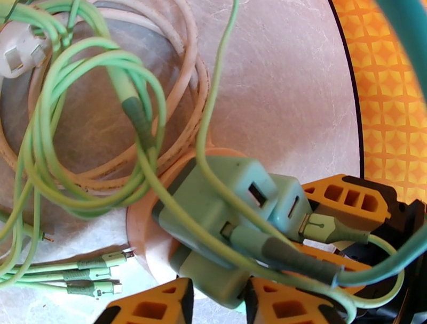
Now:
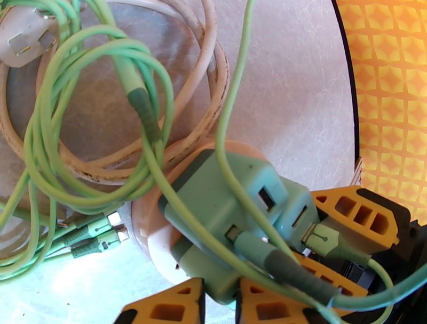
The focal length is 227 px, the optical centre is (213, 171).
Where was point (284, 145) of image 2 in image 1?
[300, 171]
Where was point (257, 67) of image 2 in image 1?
[281, 101]
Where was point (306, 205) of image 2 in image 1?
moved
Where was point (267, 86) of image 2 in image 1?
[289, 117]
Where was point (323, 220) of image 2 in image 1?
moved
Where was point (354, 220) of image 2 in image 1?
moved
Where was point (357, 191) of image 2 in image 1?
moved
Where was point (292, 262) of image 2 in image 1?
on the gripper
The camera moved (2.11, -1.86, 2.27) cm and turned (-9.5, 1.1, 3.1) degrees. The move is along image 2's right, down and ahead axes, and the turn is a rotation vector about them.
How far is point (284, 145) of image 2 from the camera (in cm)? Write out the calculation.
Match in image 1: (300, 171)
Lens distortion: too large to triangulate
Depth by eye ≈ 21.1 cm
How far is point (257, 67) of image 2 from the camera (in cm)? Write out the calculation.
Match in image 1: (281, 101)
Lens distortion: too large to triangulate
Depth by eye ≈ 16.1 cm
